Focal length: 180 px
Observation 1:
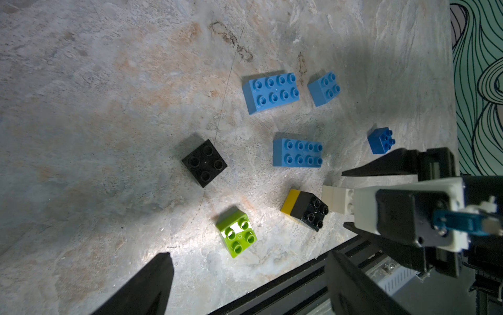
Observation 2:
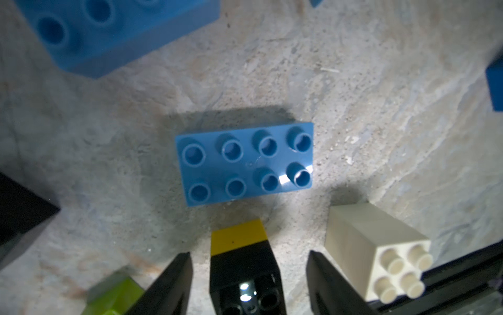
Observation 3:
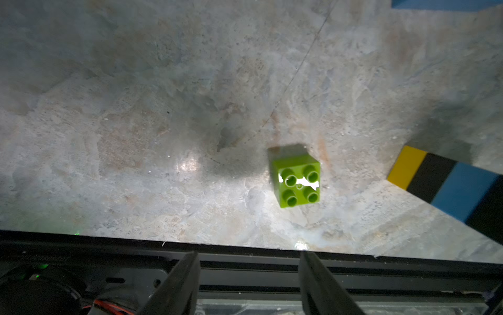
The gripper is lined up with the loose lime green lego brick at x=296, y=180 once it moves 3.4 cm right and 2.0 cm up.
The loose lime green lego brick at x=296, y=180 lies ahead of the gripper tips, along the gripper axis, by 4.3 cm.
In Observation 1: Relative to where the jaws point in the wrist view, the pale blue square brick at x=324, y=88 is 6.2 cm up.
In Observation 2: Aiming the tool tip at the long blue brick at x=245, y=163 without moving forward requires 0.1 cm left and 4.9 cm up.
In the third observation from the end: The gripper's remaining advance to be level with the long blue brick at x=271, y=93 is 14.8 cm.
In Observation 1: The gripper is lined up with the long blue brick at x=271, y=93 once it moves 2.6 cm right and 6.1 cm up.
